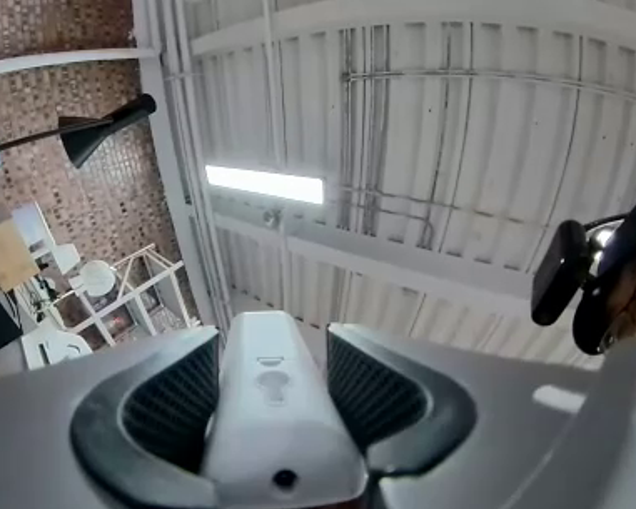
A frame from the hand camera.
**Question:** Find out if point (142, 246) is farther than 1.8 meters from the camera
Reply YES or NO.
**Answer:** YES

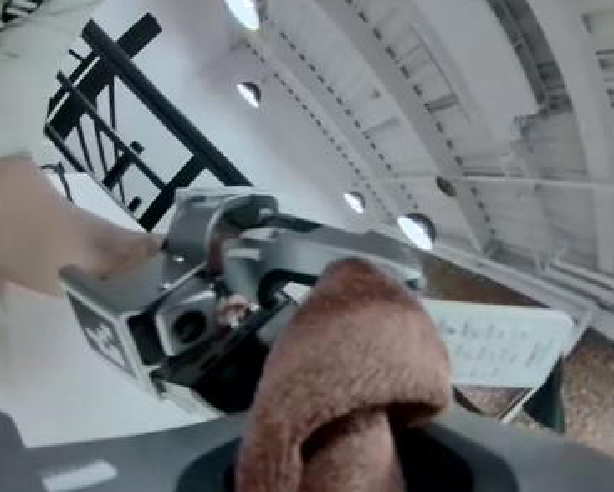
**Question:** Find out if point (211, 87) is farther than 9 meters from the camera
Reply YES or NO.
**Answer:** NO

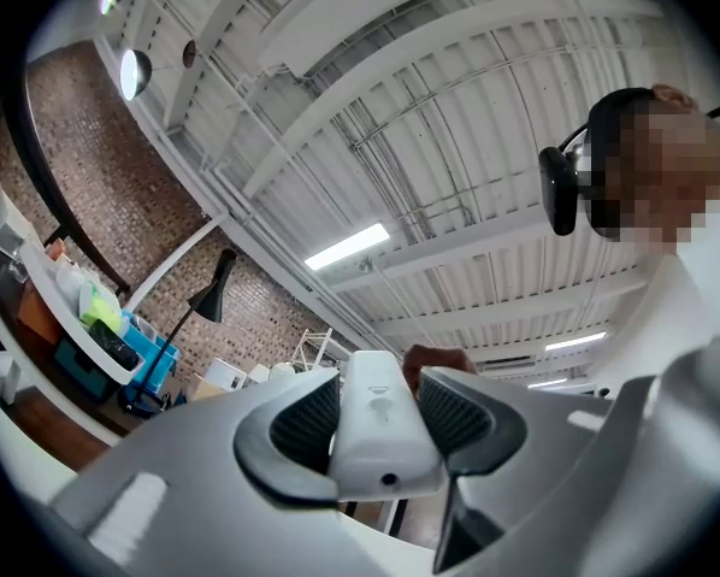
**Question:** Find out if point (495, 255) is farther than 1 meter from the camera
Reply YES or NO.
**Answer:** YES

